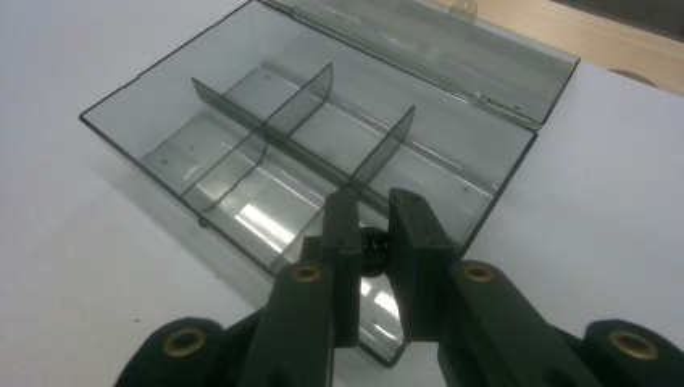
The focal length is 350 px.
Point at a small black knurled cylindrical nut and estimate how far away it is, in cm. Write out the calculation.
Position in the image: (373, 237)
Endpoints: (375, 228), (375, 276)
Size in pixels = 276 - 228 = 48 px
Real size ≈ 1.3 cm
Distance = focal length * real size / size in pixels = 350 * 1.3 / 48 = 9.5 cm
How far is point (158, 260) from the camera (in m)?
0.179
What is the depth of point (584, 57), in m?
0.283
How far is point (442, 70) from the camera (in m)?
0.244
